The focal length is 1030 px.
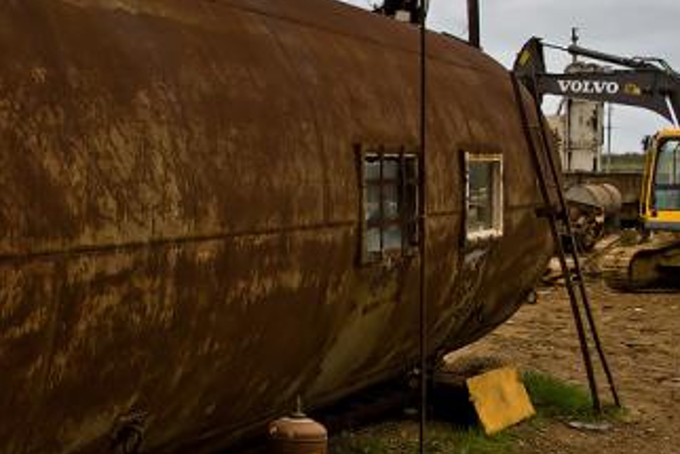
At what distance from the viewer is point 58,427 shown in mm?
4253

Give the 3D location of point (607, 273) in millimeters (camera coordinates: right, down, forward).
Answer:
(5105, 887, 20168)

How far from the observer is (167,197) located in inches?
182

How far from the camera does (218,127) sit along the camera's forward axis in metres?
5.11

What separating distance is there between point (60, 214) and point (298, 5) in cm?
336

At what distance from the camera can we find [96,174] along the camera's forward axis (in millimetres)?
4190

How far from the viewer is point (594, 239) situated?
2635 centimetres

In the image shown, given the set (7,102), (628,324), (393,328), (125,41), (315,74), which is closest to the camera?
(7,102)

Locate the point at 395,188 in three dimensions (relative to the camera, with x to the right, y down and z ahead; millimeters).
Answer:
(378, -260, 7051)

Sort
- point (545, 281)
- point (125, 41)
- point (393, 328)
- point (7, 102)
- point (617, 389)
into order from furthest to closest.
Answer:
point (545, 281)
point (617, 389)
point (393, 328)
point (125, 41)
point (7, 102)

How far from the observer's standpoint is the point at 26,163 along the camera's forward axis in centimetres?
383

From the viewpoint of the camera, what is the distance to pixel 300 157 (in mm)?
5772

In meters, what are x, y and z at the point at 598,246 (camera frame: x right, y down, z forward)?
(6.10, 0.44, 24.87)

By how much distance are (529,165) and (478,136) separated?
55.5 inches

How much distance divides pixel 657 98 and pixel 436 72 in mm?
13591

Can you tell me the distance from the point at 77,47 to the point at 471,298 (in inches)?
209

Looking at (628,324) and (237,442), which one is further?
(628,324)

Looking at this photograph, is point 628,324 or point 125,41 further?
point 628,324

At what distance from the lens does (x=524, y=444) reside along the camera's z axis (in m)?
8.89

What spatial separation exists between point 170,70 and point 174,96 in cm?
14

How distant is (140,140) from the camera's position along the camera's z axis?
14.8 ft

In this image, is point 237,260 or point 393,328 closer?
point 237,260

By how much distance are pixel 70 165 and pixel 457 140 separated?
4.51m
